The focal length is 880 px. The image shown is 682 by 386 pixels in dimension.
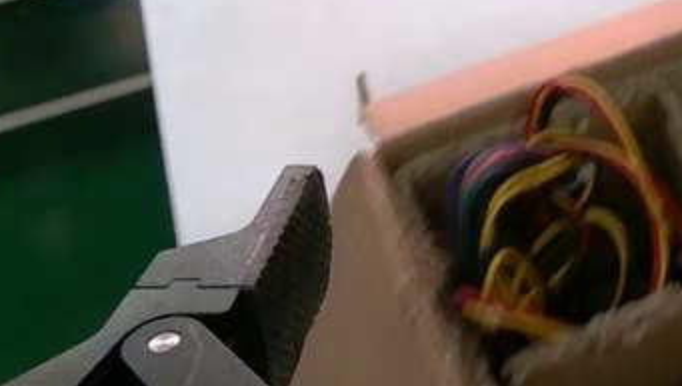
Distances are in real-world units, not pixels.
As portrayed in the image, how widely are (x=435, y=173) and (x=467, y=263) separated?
33 mm

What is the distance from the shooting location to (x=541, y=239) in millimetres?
271

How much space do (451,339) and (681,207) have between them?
0.303 ft

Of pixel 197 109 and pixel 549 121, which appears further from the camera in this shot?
pixel 197 109

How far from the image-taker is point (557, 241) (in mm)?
273

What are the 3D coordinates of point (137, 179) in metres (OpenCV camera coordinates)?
(-0.359, -0.029, 1.730)

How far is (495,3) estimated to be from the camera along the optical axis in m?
0.729

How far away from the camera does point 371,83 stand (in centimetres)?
70.6

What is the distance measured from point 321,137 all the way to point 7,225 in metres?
1.208

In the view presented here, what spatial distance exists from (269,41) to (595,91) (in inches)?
20.51

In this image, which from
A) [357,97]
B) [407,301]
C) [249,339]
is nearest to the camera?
[249,339]

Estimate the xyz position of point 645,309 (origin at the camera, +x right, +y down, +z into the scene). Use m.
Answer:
(0.087, 0.034, 0.241)

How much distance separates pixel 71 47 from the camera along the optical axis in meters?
1.998

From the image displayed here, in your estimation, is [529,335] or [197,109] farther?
[197,109]

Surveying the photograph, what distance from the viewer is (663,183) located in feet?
0.920

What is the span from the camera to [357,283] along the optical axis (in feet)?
0.924

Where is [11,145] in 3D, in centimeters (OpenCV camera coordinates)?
(-61.6, -9.7, 187.0)

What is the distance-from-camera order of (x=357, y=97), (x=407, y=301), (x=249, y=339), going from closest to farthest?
1. (x=249, y=339)
2. (x=407, y=301)
3. (x=357, y=97)

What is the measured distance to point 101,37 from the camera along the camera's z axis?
1.991 m

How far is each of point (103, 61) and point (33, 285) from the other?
521 millimetres

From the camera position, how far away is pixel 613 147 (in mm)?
267

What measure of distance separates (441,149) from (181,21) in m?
0.566
